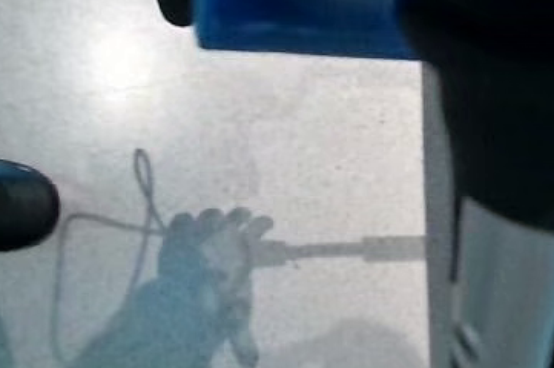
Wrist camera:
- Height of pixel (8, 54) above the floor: 0.0 cm
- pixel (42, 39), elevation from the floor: 0.0 cm
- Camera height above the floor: 41.3 cm
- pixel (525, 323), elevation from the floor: 35.1 cm
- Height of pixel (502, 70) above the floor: 36.6 cm
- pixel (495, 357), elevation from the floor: 34.3 cm
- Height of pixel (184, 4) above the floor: 25.1 cm
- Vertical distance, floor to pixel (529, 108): 36.6 cm
